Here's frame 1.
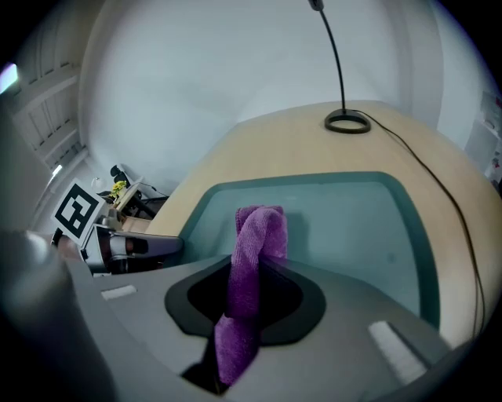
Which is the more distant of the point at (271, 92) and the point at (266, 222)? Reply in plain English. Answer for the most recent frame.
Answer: Of the two, the point at (271, 92) and the point at (266, 222), the farther is the point at (271, 92).
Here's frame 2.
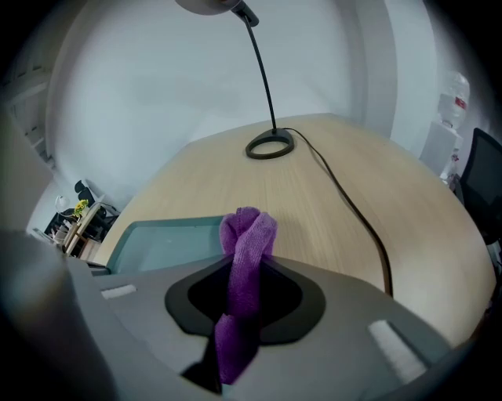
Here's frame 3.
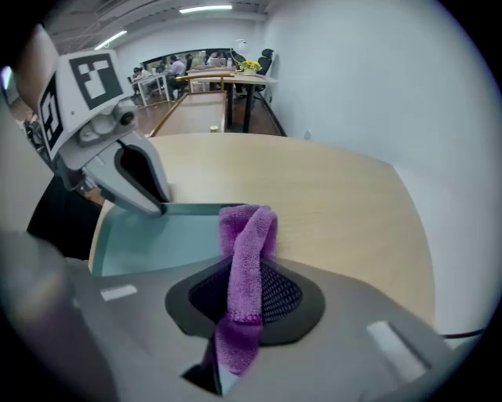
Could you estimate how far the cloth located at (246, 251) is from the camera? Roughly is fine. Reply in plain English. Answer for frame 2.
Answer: The scene depth at the cloth located at (246, 251) is 93 millimeters.
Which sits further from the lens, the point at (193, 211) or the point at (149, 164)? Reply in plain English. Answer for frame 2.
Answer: Of the pair the point at (149, 164) and the point at (193, 211), the one farther out is the point at (149, 164).
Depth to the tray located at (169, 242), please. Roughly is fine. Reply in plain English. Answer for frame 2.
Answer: The camera sees the tray located at (169, 242) at a depth of 166 millimeters.
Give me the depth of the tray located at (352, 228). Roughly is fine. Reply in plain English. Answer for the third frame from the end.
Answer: Measured from the camera, the tray located at (352, 228) is 109 millimeters away.
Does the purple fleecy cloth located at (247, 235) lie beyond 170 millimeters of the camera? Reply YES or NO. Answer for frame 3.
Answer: NO
